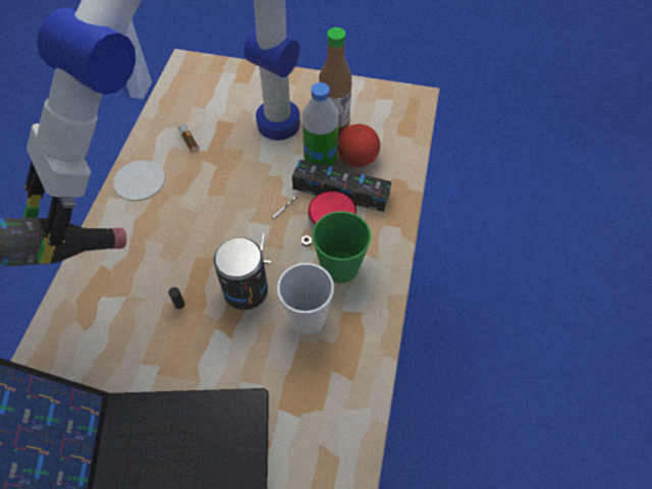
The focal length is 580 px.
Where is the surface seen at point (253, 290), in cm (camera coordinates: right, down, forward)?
(-11.2, 7.1, 89.7)

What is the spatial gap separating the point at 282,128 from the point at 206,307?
1.246ft

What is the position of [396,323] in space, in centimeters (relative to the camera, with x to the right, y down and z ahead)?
(11.4, 12.7, 93.5)

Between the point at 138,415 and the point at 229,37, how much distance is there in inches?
80.41

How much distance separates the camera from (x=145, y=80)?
7.577 ft

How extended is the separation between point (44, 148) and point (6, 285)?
4.722 ft

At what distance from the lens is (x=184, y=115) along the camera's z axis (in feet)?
3.859

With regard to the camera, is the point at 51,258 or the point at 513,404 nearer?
the point at 51,258

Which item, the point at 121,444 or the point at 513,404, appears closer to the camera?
the point at 121,444

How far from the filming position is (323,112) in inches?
38.41

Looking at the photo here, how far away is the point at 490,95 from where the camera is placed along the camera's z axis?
2345mm

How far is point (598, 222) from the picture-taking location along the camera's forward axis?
201.6 cm

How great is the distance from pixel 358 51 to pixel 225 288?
184.3cm

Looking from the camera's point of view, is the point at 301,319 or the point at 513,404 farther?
the point at 513,404

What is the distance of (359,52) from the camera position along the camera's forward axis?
2478 millimetres

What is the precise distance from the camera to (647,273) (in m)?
1.909

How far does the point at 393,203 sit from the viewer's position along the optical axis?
1.062 m
